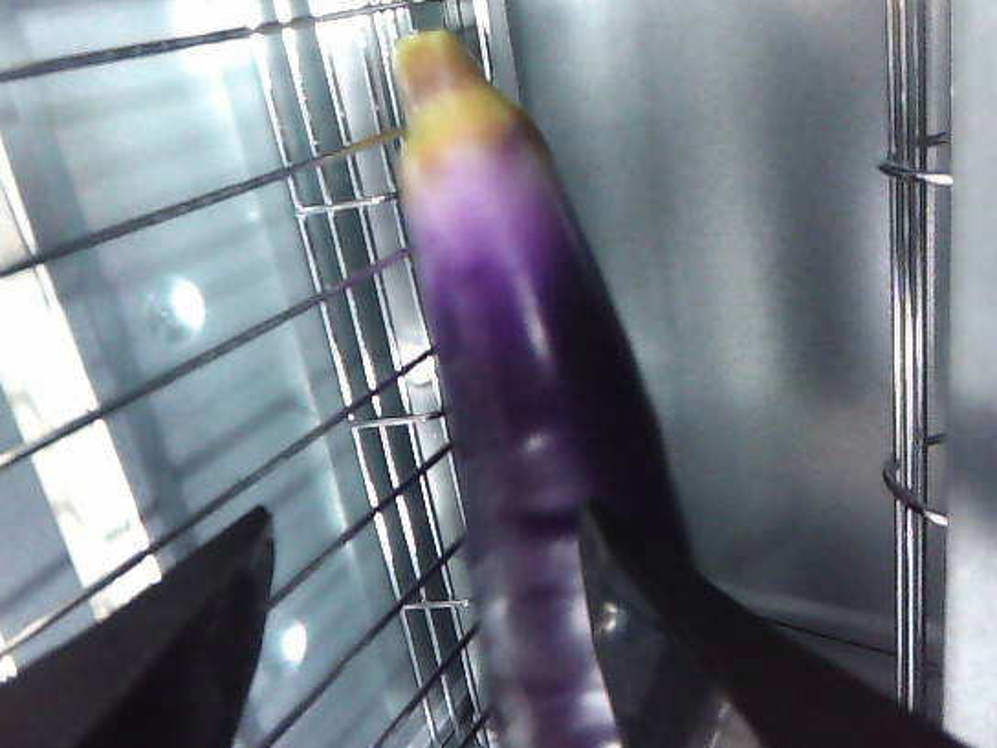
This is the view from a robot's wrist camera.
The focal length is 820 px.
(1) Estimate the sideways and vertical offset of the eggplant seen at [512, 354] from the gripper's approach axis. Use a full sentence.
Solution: The gripper should go 0.5 inches to the right and 0.8 inches up.
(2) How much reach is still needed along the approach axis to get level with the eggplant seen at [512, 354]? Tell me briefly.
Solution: 0.7 inches forward.
